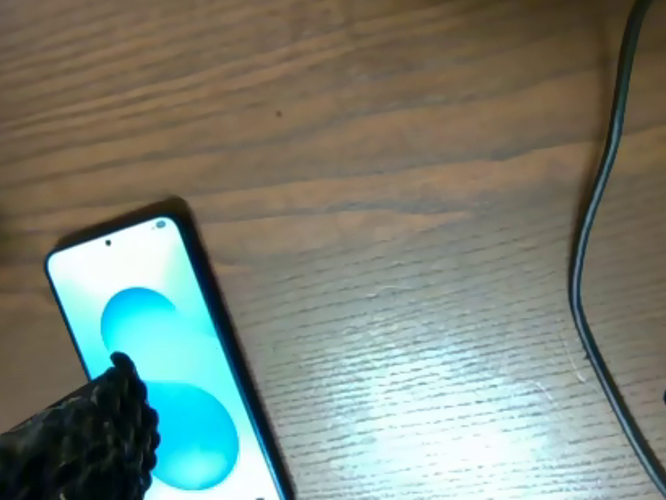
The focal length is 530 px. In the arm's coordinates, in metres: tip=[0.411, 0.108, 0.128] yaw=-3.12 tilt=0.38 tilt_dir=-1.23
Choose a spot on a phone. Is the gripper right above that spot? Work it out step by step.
Phone: at (176, 362)
Where the gripper would land: (432, 265)
Offset right in the image ~ -0.116 m
Offset up in the image ~ -0.048 m
Image right, in the arm's axes = (cos(yaw), sin(yaw)) = (cos(-3.12), sin(-3.12)) = (-1.000, -0.022)
Image up, in the arm's axes = (-sin(yaw), cos(yaw)) = (0.022, -1.000)
Move = offset right * image right + offset up * image up = -0.116 * (-1.000, -0.022) + (-0.048) * (0.022, -1.000) = (0.115, 0.051) m
Target = tip + move = (0.411, 0.108) + (0.115, 0.051) = (0.526, 0.159) m
Distance to move = sqrt(0.115**2 + 0.051**2) = 0.126 m
Lined up (within 0.02 m)? 0.126 >= 0.02, so no
